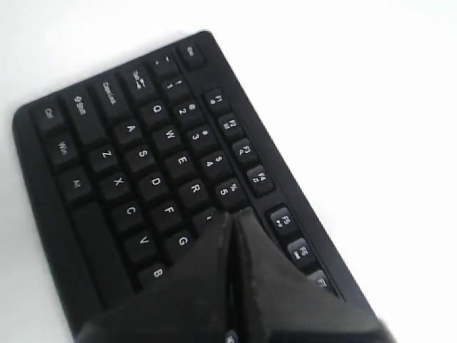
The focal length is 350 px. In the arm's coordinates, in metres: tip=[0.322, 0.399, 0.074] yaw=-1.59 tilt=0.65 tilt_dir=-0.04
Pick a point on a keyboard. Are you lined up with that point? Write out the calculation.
Keyboard: at (158, 143)
Going straight down, the gripper lands at: (224, 259)
Gap right in the image ≈ -0.041 m
Gap up in the image ≈ 0.065 m
Image right, in the arm's axes = (cos(yaw), sin(yaw)) = (cos(-1.59), sin(-1.59)) = (-0.019, -1.000)
Image up, in the arm's axes = (-sin(yaw), cos(yaw)) = (1.000, -0.019)
Move = gap right × image right + gap up × image up = -0.041 × (-0.019, -1.000) + 0.065 × (1.000, -0.019) = (0.066, 0.040) m
Goal = tip + move = (0.322, 0.399) + (0.066, 0.040) = (0.388, 0.439) m
Distance to move = √(0.066² + 0.040²) = 0.077 m
Lined up (within 0.02 m)? 0.077 ≥ 0.02, so no
